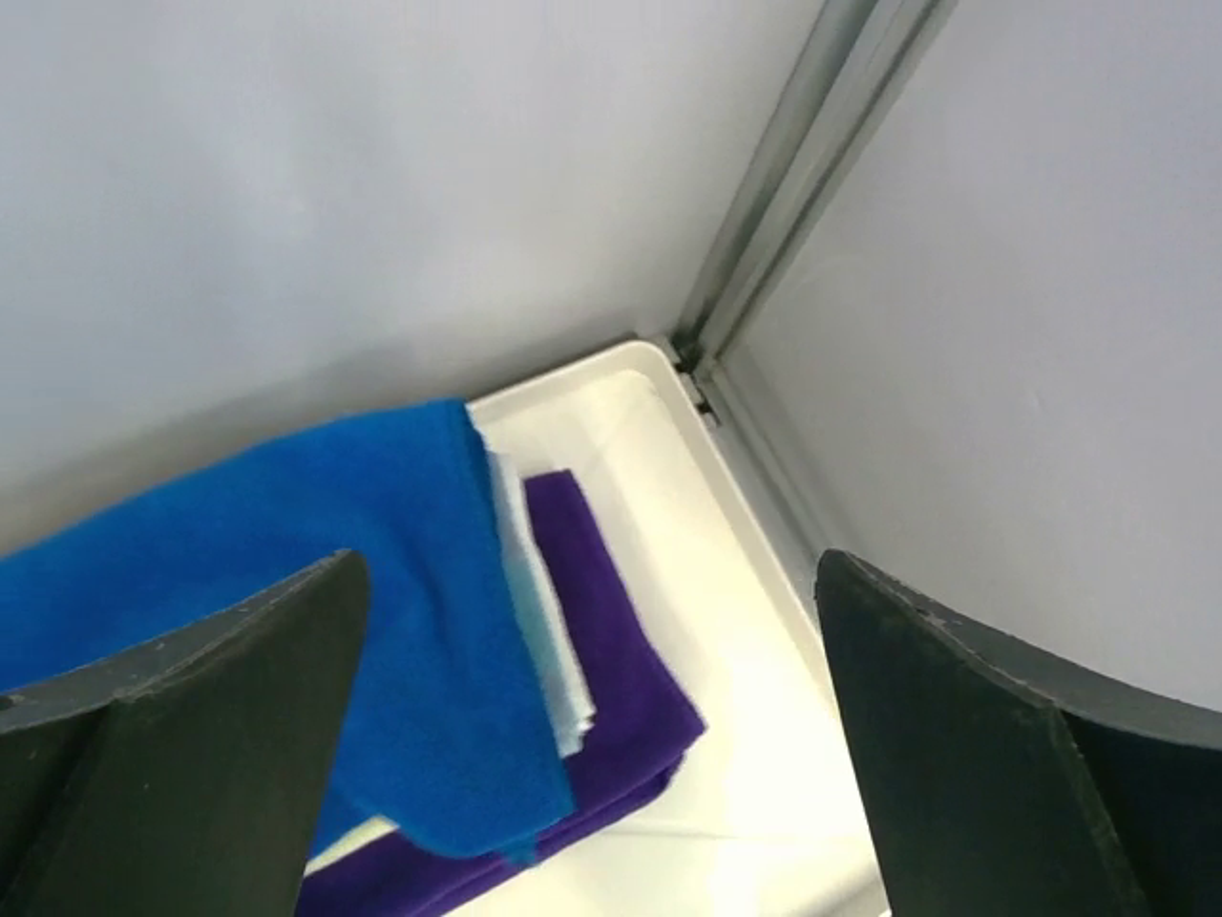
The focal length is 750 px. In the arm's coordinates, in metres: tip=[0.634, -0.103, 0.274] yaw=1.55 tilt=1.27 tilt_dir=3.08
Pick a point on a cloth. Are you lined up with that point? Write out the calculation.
Cloth: at (541, 619)
Going straight down, the gripper lands at: (549, 663)
Error right in the image ≈ -0.003 m
Error up in the image ≈ 0.016 m
Image right, in the arm's axes = (cos(yaw), sin(yaw)) = (cos(1.55), sin(1.55)) = (0.021, 1.000)
Image up, in the arm's axes = (-sin(yaw), cos(yaw)) = (-1.000, 0.021)
Move = error right × image right + error up × image up = -0.003 × (0.021, 1.000) + 0.016 × (-1.000, 0.021) = (-0.016, -0.003) m
New position = tip + move = (0.634, -0.103) + (-0.016, -0.003) = (0.618, -0.106) m
Distance to move = √((-0.016)² + (-0.003)²) = 0.016 m
Lined up (within 0.02 m)? 0.016 < 0.02, so yes
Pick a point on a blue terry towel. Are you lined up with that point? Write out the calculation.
Blue terry towel: at (447, 749)
Going straight down, the gripper lands at: (549, 663)
Error right in the image ≈ -0.033 m
Error up in the image ≈ -0.031 m
Image right, in the arm's axes = (cos(yaw), sin(yaw)) = (cos(1.55), sin(1.55)) = (0.021, 1.000)
Image up, in the arm's axes = (-sin(yaw), cos(yaw)) = (-1.000, 0.021)
Move = error right × image right + error up × image up = -0.033 × (0.021, 1.000) + (-0.031) × (-1.000, 0.021) = (0.030, -0.034) m
New position = tip + move = (0.634, -0.103) + (0.030, -0.034) = (0.664, -0.137) m
Distance to move = √(0.030² + (-0.034)²) = 0.045 m
Lined up (within 0.02 m)? 0.045 ≥ 0.02, so no
